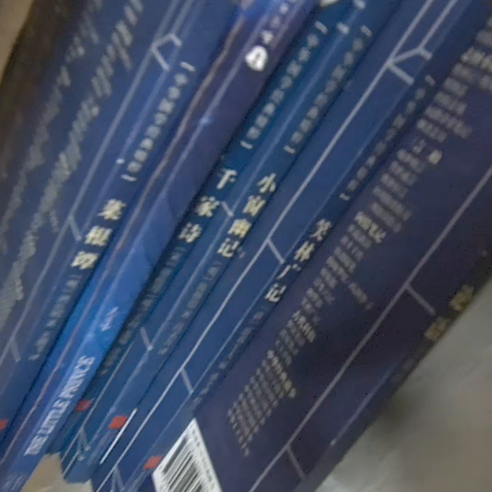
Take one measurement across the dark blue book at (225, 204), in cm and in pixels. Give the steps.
Physical size ≈ 1.7 cm
Edge pixels: (202, 191), (255, 222)
Size in pixels = √((255 - 202)² + (222 - 191)²) = 61 px
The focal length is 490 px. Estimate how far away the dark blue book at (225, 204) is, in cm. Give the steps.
Depth = focal length × physical size / size in pixels = 490 × 1.7 / 61 = 13.7 cm
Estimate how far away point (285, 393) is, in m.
0.132
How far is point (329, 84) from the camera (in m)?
0.120
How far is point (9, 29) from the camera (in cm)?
19.2
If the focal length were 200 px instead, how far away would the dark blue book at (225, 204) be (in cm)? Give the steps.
Depth = focal length × physical size / size in pixels = 200 × 1.7 / 61 = 5.6 cm
